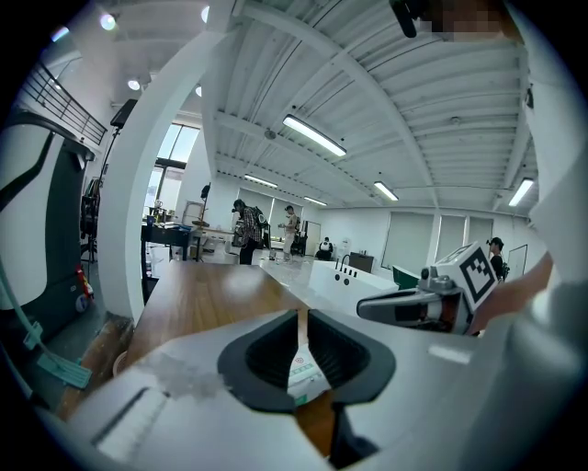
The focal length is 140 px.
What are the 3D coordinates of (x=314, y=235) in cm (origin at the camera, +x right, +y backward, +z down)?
(62.4, -503.2, -11.7)

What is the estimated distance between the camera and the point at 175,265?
2.024 feet

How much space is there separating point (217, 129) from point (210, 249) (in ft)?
10.091

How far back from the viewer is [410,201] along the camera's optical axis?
356.5cm

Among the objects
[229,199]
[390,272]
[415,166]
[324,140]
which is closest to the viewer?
[324,140]

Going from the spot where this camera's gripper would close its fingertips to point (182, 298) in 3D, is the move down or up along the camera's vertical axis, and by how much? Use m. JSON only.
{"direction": "down", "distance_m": 0.162}

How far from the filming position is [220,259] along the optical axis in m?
3.164

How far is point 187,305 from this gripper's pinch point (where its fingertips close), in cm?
48.4

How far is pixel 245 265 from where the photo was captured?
958 mm

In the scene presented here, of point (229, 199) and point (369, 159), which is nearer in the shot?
point (369, 159)

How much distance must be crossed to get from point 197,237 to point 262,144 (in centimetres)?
244.3

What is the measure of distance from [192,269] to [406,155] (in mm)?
3368

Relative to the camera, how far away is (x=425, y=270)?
169 mm

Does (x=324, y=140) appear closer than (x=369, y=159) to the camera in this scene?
Yes

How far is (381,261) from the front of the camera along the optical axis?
423.1 centimetres

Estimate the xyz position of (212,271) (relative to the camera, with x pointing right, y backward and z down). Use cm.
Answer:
(-47.9, -70.2, 19.0)

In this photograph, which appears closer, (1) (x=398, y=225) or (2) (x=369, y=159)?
(2) (x=369, y=159)

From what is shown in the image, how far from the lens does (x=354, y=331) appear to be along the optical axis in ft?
0.232

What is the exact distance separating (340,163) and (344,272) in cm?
244.6

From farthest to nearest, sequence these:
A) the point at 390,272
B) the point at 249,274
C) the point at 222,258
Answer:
1. the point at 390,272
2. the point at 222,258
3. the point at 249,274

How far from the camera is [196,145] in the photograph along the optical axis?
4197 millimetres

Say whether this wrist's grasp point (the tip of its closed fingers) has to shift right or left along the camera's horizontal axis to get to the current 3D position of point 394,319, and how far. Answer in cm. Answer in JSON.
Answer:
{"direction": "right", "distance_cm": 10.6}

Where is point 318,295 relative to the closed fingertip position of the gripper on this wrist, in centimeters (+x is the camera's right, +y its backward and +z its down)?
(37.1, -230.9, 100.0)

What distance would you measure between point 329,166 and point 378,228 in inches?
112.38

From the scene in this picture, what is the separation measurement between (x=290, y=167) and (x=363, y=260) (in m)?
3.855

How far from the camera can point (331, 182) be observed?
4097 mm

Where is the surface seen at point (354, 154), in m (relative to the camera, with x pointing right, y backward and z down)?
(1.153, -2.467, -1.720)
